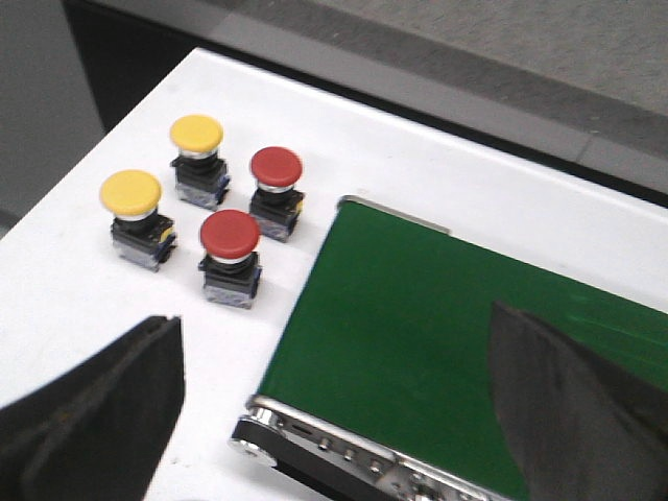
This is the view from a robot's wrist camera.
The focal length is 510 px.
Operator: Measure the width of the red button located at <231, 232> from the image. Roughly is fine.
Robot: 4 cm
